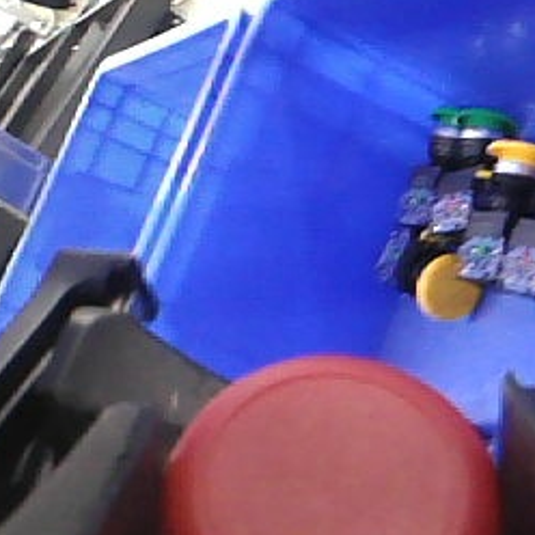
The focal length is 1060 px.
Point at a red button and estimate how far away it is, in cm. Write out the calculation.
Location: (333, 490)
Edges: (167, 518), (499, 518)
Span in the image = 499 - 167 = 332 px
True span ≈ 3.2 cm
Depth = focal length × true span / span in the image = 1060 × 3.2 / 332 = 10.2 cm
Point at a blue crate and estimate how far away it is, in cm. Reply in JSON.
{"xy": [113, 180], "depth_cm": 93.8}
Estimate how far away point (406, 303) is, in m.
0.668
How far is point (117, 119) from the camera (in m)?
0.936
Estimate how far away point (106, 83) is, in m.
0.937
